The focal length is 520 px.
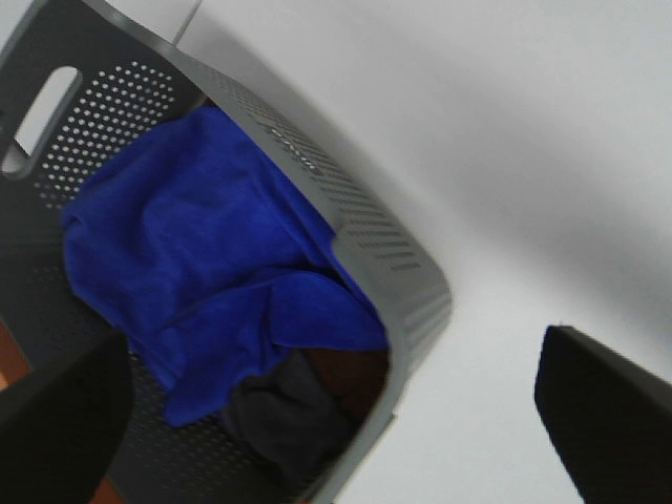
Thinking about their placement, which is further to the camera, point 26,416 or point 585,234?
point 585,234

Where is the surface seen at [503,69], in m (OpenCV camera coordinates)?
(0.137, -0.129, 0.423)

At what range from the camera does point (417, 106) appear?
1.482ft

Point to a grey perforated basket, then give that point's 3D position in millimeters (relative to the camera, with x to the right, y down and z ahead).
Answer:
(369, 225), at (25, -3, 371)

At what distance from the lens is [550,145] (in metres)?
0.406

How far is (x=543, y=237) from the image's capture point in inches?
16.01

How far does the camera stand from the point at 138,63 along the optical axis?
43.3 centimetres

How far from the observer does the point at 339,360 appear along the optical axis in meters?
0.422

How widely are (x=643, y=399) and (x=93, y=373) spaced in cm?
9.9

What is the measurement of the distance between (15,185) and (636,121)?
490mm

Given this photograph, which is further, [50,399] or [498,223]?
[498,223]

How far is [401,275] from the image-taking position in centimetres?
33.0

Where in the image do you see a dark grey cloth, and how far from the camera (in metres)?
(288, 420), 0.430 metres

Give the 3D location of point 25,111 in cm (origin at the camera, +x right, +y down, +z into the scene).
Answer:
(-23.5, -9.0, 39.9)

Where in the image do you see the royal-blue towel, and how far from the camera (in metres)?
[206, 268], 0.460 metres

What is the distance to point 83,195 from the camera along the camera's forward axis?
1.530 feet

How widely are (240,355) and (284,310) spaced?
0.053 meters

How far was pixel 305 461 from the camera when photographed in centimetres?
41.7

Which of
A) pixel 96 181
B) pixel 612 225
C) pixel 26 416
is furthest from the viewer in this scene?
pixel 96 181

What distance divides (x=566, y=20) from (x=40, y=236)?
1.605 ft
